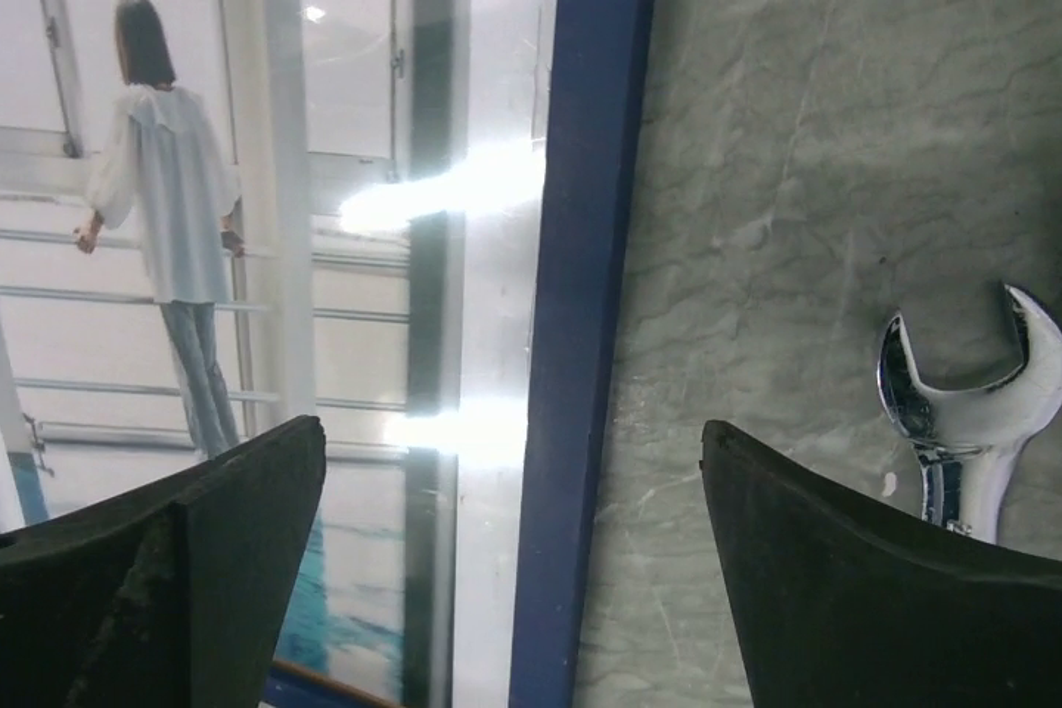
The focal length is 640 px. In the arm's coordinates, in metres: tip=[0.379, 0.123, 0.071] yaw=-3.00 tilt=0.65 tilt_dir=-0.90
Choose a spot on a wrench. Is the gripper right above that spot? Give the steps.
Wrench: at (968, 428)
Where the gripper would land: (572, 369)
Gap right in the image ≈ 0.105 m
Gap up in the image ≈ -0.006 m
Image right, in the arm's axes = (cos(yaw), sin(yaw)) = (cos(-3.00), sin(-3.00)) = (-0.990, -0.141)
Image up, in the arm's axes = (-sin(yaw), cos(yaw)) = (0.141, -0.990)
Move = gap right × image right + gap up × image up = 0.105 × (-0.990, -0.141) + (-0.006) × (0.141, -0.990) = (-0.105, -0.009) m
Target = tip + move = (0.379, 0.123) + (-0.105, -0.009) = (0.274, 0.114) m
Distance to move = √((-0.105)² + (-0.009)²) = 0.105 m
Lined up (within 0.02 m)? 0.105 ≥ 0.02, so no
